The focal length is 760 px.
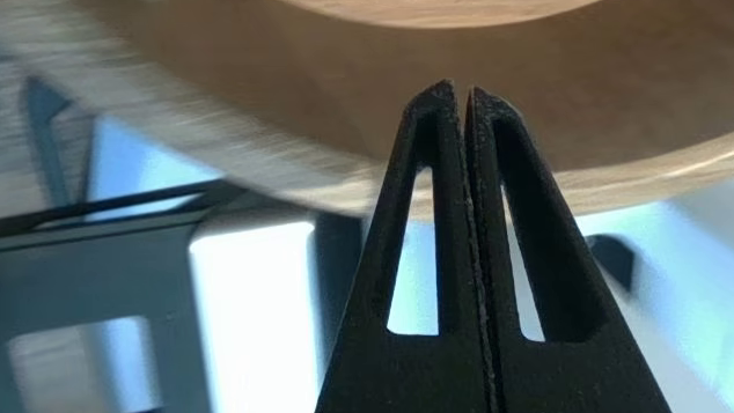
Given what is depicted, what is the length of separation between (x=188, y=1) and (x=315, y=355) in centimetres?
19.2

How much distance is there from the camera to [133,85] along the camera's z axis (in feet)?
0.593

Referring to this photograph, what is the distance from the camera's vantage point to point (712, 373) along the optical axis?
32.9 cm

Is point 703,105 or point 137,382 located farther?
point 137,382

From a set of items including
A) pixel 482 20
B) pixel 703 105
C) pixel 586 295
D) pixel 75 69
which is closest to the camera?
pixel 586 295

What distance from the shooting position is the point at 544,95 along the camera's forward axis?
27.1 cm

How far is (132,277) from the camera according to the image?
333mm

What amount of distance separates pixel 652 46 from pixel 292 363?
21.8cm

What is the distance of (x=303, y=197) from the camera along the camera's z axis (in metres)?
0.213

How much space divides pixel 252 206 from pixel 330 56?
101mm

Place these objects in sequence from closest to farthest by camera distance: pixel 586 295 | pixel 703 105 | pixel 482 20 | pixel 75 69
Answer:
pixel 586 295, pixel 75 69, pixel 703 105, pixel 482 20

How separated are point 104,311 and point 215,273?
2.02 inches

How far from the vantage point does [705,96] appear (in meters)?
0.258

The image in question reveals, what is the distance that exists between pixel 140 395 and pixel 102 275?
0.070 metres

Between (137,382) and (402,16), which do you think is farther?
(137,382)

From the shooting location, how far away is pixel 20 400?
35.2 cm

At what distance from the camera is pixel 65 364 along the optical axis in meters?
0.350

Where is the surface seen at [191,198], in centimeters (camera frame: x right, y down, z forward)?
(-7.8, -0.5, 33.9)

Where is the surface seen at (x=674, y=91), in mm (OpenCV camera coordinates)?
(112, -42, 263)

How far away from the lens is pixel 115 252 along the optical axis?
326mm

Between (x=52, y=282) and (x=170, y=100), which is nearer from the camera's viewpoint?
(x=170, y=100)

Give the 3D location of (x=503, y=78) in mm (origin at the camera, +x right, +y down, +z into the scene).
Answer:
(52, -50, 281)

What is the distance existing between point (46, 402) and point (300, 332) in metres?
0.119
